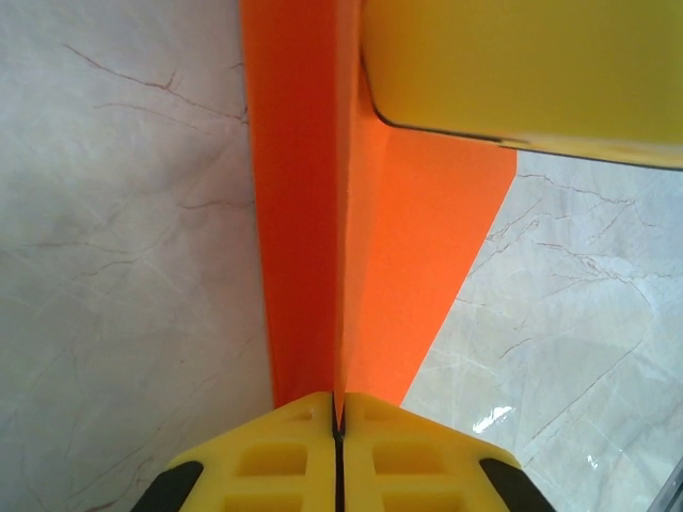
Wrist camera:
the paper seen at <406, 245> camera distance: 112 mm
spatial distance the paper seen at <406, 245> to the spot at pixel <116, 473>: 81 mm
depth order the spot at pixel <602, 485> vs the spot at pixel <116, 473> - farther: the spot at pixel <602, 485>
closer: the spot at pixel <376, 145> or the spot at pixel <195, 152>: the spot at pixel <195, 152>
